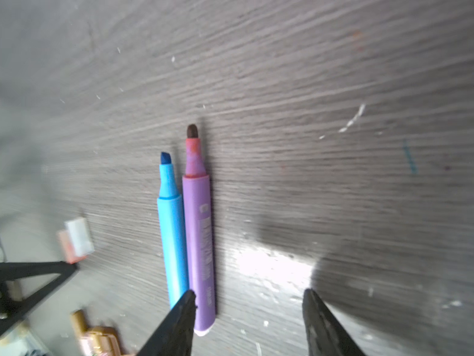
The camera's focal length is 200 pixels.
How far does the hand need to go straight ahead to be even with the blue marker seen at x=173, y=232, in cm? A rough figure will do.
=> 4 cm
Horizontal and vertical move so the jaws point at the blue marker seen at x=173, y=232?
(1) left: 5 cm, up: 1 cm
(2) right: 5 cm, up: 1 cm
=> 1
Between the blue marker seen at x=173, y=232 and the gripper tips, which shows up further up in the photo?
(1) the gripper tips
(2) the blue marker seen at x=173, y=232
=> 2
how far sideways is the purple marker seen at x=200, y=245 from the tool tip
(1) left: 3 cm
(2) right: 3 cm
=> 1
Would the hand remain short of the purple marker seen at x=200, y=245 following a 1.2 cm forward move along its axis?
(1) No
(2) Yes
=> 2
